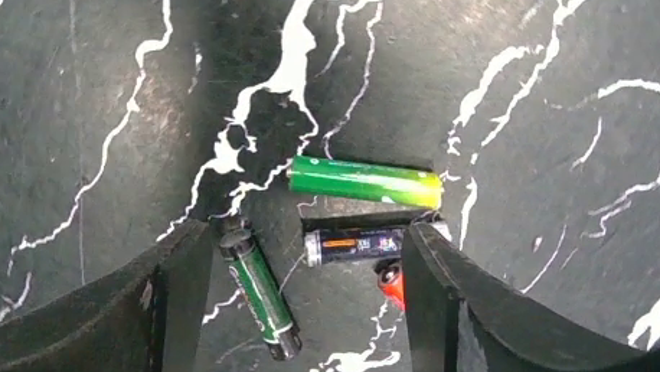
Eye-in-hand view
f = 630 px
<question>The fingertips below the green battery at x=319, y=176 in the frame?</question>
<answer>Yes.</answer>
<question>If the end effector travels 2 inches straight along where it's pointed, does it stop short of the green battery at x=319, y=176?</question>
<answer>No.</answer>
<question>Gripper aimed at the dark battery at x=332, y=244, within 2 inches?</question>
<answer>Yes.</answer>
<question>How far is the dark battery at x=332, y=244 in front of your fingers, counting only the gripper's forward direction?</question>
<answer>1.5 centimetres.</answer>
